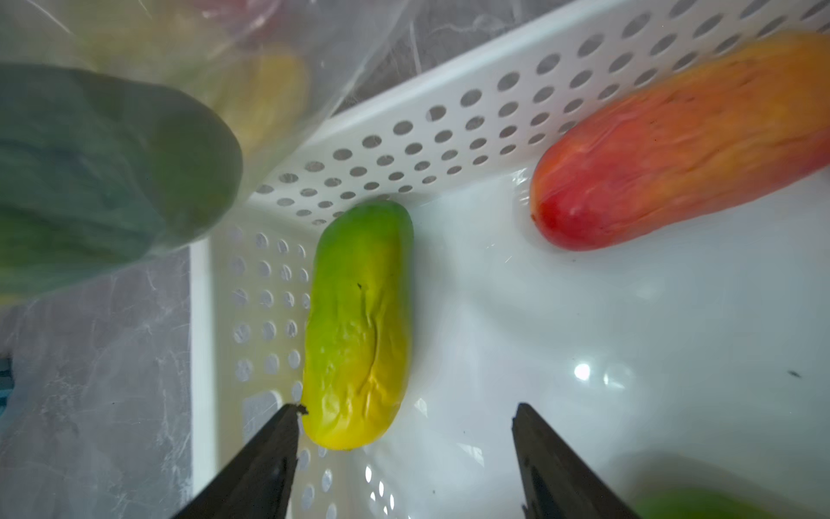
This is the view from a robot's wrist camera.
Q: In the end effector's frame, what displacement reaches the mango at pixel [713, 137] in cm? Use a full sentence.
A: Relative to the jaws and in their own frame, the mango at pixel [713, 137] is 11.2 centimetres right, 7.6 centimetres up and 5.1 centimetres forward.
Q: What depth would a depth sensor at the camera report for the white perforated basket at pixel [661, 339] in cm? Use a full sentence.
A: The white perforated basket is at a depth of 13.9 centimetres.
Q: left or right to line up w/ the white perforated basket? Use a full sentence.
A: The white perforated basket is positioned to the gripper's right.
